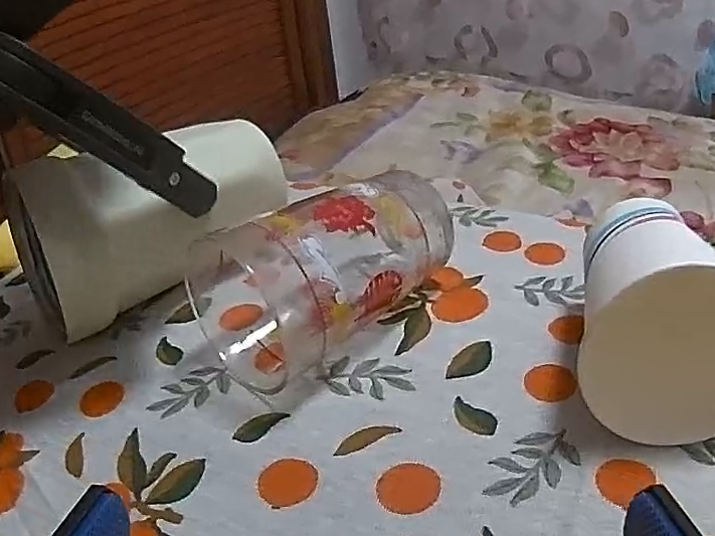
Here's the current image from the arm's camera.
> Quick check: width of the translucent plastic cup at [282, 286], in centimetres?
5.5 cm or so.
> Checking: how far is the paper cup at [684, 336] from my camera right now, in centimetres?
The paper cup at [684, 336] sits about 17.5 cm away.
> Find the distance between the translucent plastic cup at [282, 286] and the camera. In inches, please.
Around 8.3 in.
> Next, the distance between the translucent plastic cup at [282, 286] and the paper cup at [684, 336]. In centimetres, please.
Roughly 13.3 cm in a straight line.
